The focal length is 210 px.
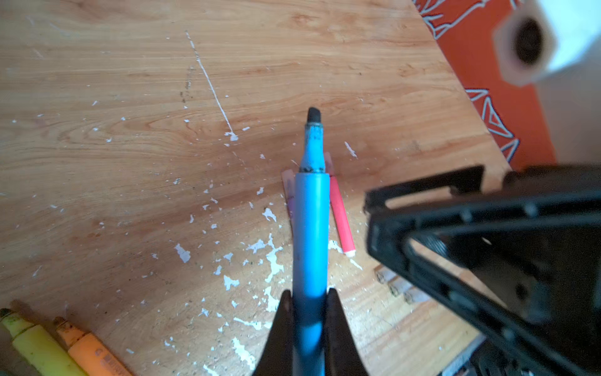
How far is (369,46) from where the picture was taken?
43.6 cm

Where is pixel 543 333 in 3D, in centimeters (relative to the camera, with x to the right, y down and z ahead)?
(7.5, 4.5, 6.6)

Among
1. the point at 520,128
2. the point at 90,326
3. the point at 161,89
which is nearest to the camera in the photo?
the point at 90,326

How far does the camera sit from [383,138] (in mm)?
361

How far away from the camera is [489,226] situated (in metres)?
0.067

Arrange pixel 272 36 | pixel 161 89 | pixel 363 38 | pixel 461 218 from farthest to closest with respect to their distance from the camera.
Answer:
pixel 363 38 > pixel 272 36 > pixel 161 89 > pixel 461 218

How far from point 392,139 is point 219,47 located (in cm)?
31.0

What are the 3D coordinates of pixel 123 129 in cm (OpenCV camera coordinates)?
(-20.6, -5.4, 23.7)

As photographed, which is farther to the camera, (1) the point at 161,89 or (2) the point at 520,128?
(2) the point at 520,128

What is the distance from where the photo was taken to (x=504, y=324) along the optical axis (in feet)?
0.216

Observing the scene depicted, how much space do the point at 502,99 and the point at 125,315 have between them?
2.525 ft

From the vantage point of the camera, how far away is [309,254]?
0.084 meters

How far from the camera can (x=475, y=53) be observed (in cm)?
53.3

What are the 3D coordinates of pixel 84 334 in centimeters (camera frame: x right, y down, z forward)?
(-18.1, 11.8, 17.3)

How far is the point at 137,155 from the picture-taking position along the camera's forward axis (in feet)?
0.764

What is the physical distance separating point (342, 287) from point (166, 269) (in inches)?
7.60

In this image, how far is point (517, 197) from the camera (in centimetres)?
6.2

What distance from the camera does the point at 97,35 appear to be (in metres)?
0.262

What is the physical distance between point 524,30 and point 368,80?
318 millimetres

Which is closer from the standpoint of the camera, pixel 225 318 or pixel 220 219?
pixel 225 318

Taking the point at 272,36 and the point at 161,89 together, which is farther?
the point at 272,36

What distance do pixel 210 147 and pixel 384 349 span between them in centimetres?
30.8

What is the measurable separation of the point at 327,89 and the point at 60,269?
376 millimetres
